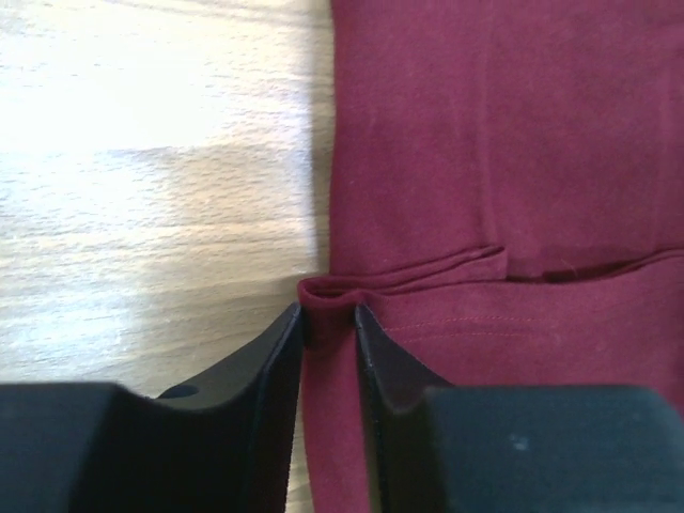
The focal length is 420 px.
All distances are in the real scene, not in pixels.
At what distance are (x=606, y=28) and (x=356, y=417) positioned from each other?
0.615ft

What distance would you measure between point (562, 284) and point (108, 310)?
0.183 m

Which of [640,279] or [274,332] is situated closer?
[274,332]

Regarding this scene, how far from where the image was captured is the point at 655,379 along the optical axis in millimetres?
224

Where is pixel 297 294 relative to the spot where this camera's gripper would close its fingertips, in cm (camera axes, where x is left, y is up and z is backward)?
(1.1, 0.6, -0.9)

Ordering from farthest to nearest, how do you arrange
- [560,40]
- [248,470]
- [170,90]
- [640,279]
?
[640,279], [560,40], [170,90], [248,470]

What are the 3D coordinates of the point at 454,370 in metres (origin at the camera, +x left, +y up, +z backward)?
(-0.047, -0.047, -0.179)

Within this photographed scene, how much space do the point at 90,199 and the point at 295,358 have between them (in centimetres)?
8.5

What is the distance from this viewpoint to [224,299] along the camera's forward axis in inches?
6.15

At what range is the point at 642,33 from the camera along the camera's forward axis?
0.175 meters

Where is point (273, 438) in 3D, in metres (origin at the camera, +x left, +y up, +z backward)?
(0.016, -0.040, -0.094)

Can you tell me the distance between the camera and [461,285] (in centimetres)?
16.9

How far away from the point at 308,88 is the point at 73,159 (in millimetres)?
81

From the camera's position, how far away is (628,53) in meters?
0.175

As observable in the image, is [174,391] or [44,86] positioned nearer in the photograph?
[174,391]

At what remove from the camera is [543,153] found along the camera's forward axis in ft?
0.571

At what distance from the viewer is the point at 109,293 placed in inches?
5.68

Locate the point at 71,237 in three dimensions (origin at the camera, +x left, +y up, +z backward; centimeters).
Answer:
(9.1, 0.8, -13.7)

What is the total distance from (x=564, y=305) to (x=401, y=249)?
0.277 ft

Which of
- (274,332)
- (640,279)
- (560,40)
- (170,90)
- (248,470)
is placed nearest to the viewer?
(248,470)

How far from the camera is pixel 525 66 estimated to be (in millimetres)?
163

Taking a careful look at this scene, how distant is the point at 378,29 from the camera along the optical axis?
143 mm

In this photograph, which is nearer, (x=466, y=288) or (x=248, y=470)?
(x=248, y=470)

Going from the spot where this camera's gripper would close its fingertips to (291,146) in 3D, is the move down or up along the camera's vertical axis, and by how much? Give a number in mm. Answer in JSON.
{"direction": "up", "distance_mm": 60}

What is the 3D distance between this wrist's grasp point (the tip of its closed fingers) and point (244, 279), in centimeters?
3.4

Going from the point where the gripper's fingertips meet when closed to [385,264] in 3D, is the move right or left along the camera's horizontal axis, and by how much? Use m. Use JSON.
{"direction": "right", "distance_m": 0.022}

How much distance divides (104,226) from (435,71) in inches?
5.04
